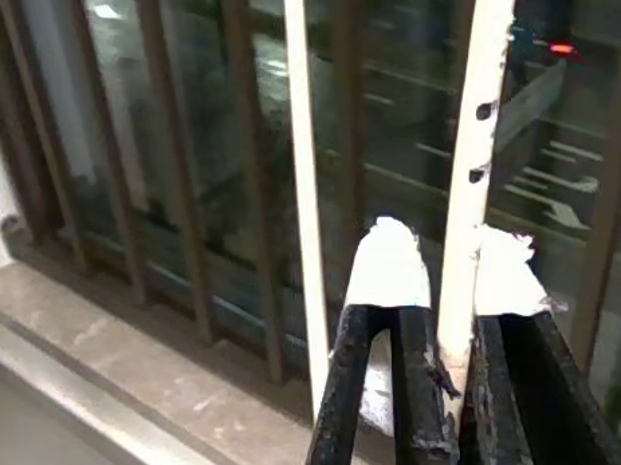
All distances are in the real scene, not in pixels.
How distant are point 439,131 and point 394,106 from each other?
0.157ft

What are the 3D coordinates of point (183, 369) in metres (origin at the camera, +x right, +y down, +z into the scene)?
(-0.181, 0.195, 1.241)

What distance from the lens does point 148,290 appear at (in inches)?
50.30

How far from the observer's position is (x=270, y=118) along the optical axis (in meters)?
0.92

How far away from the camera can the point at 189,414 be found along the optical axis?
1.19 m

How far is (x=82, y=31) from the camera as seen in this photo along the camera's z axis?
1.05m

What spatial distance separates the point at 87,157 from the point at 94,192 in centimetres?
5.6

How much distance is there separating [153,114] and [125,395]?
0.43m

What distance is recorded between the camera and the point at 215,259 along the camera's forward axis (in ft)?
3.75

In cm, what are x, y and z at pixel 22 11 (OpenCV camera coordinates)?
(-35.8, -27.5, 112.1)

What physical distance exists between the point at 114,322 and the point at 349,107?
2.082 ft

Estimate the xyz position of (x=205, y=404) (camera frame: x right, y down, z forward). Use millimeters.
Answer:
(-143, 236, 1192)

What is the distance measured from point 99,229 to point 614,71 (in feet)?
2.78

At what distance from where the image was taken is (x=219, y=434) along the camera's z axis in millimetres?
1151

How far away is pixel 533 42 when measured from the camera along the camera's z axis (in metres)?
0.67

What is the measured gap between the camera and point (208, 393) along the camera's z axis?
3.944ft

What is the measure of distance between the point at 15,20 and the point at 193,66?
1.019ft

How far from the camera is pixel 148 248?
1.24 meters
